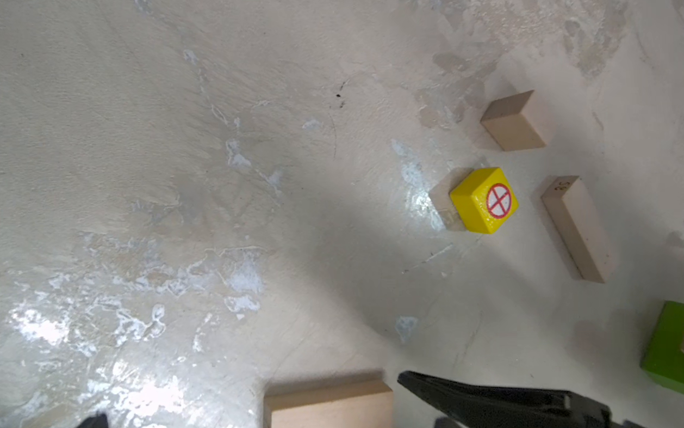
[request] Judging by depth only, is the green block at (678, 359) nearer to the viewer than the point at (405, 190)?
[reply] No.
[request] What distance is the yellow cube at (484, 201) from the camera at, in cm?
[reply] I'd say 24.8cm.
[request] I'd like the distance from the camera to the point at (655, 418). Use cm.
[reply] Maybe 37.4cm.
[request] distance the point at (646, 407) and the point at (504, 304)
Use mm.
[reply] 179mm or so.
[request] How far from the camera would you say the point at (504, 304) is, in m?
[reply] Looks like 0.289m.
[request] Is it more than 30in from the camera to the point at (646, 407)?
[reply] No.
